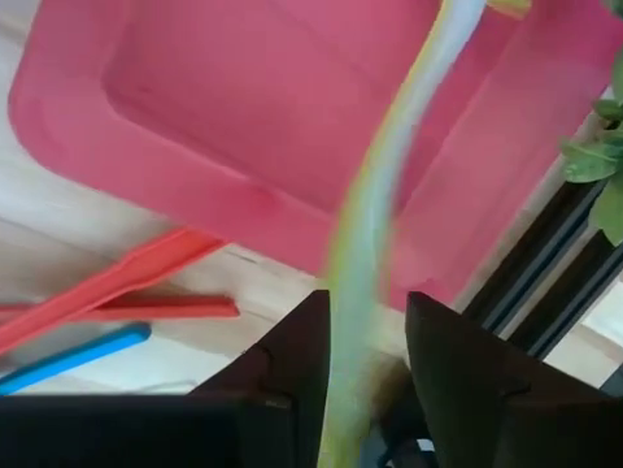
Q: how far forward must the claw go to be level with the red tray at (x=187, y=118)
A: Around 107 mm
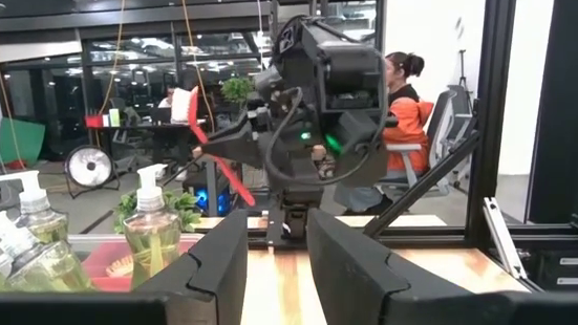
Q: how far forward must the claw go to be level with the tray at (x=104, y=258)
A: Around 299 mm
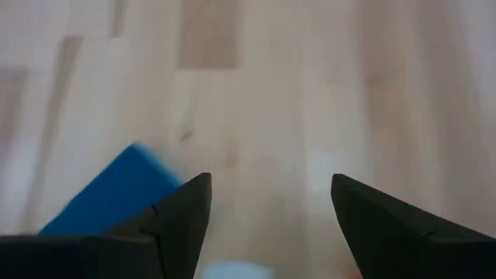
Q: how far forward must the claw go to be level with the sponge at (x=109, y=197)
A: Around 42 mm
